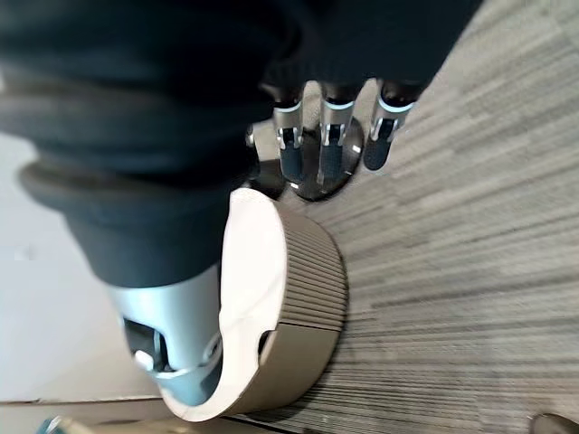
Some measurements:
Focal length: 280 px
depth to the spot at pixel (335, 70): 3.1 inches
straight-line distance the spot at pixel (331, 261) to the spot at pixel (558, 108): 21.7 inches
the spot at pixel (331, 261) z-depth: 29.9 inches
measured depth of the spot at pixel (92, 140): 2.8 inches
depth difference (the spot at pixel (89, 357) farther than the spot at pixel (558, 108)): 11.0 inches
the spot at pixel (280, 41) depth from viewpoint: 2.6 inches
